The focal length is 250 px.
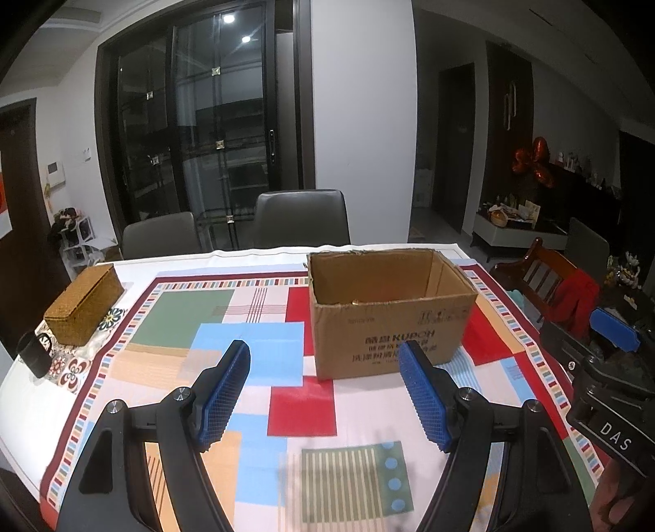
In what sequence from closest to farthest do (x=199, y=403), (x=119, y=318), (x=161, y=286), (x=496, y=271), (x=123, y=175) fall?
(x=199, y=403)
(x=119, y=318)
(x=161, y=286)
(x=496, y=271)
(x=123, y=175)

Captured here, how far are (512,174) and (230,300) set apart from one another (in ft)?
9.314

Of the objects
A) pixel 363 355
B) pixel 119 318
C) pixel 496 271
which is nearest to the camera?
pixel 363 355

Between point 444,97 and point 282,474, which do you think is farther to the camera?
point 444,97

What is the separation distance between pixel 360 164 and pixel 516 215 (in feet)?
5.816

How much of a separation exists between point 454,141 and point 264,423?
3.413 meters

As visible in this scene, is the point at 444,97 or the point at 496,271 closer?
the point at 496,271

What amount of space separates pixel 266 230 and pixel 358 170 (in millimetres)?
695

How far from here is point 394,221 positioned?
154.9cm

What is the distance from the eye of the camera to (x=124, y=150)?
50.52 inches

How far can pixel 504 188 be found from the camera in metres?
2.121

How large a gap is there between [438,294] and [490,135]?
243.7cm

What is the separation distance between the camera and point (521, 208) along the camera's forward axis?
206.2 cm

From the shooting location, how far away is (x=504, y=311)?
0.484 metres

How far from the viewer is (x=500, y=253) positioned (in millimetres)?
2144

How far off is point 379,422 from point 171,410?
32.1 cm

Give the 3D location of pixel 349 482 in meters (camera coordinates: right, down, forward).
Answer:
(0.028, 0.264, 0.224)

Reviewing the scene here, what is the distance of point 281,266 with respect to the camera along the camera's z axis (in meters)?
0.685

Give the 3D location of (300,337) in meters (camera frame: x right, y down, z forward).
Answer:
(-0.050, 0.132, 0.451)

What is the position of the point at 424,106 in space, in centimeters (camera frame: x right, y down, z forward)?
(137.6, -228.4, 287.9)

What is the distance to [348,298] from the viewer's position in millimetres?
460

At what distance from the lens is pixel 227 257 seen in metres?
0.742

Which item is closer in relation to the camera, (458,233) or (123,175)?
(123,175)
